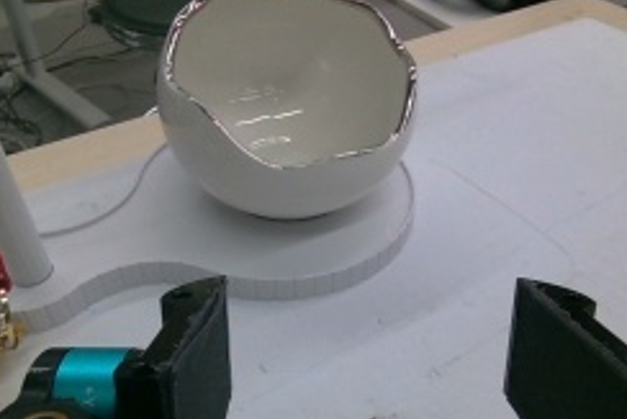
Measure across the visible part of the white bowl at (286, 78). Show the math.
Real size: about 12.6 cm
Edges: (158, 101), (412, 101)
Apparent size = 412 - 158 = 254 px
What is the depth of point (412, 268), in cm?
31.1
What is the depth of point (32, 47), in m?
1.676
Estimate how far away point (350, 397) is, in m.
0.253
